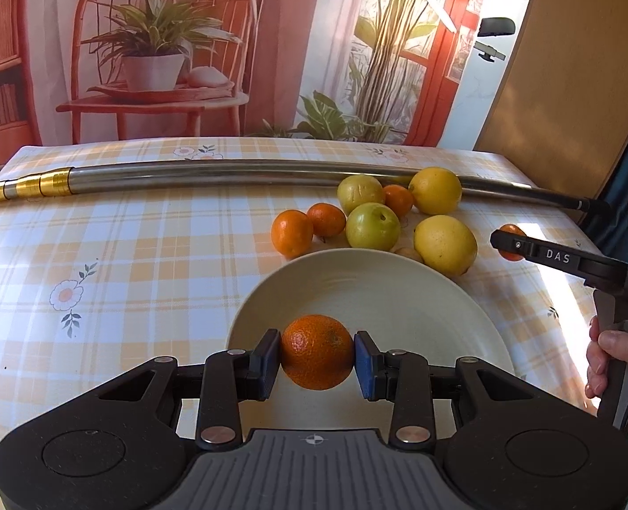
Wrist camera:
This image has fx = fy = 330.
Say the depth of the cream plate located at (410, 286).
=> The z-distance from the camera to the cream plate located at (410, 286) is 10.1 in.
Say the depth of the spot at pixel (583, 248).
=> The z-distance from the camera to the spot at pixel (583, 248) is 15.6 in.
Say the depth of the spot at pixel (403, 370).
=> The z-distance from the camera to the spot at pixel (403, 370) is 3.6 in.
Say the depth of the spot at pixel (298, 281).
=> The z-distance from the camera to the spot at pixel (298, 281) is 9.2 in.
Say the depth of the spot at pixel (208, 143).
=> The z-distance from the camera to the spot at pixel (208, 143) is 16.1 in.
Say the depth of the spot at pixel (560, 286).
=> The z-distance from the camera to the spot at pixel (560, 286) is 12.6 in.
